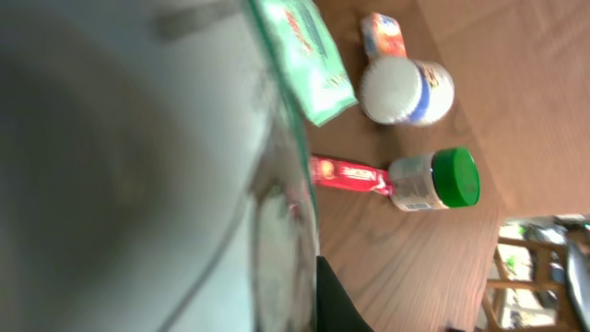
### I want to know how far the surface at (301,112) is from the camera. Use m. Tell me briefly.
About 0.287 m from the camera.

### how far behind the surface at (324,220), depth-wise, is the surface at (481,103)? Use m. Tell me briefly.
By about 0.269 m.

### Which is closest to the camera between the surface at (381,81) and the surface at (530,61)? Tell me briefly.
The surface at (381,81), I think.

### At what distance from the camera does the surface at (366,48) appear? Use m. Tell me briefly.
It's 0.383 m away.

### What is the distance between the surface at (324,220) and the surface at (366,48), measured point to point? Use m. Tell me briefly.
roughly 0.233 m

### Quick check: how far is the surface at (381,81) from the surface at (530,61)? Use m. Tell me briefly.
Best guess: 0.328 m.

### how far between the surface at (415,302) and the surface at (301,112)
Use m. Tell me briefly.
0.268 m or so.

### camera to the surface at (415,302) distance pls
Use m. Tell me briefly.
0.361 m.

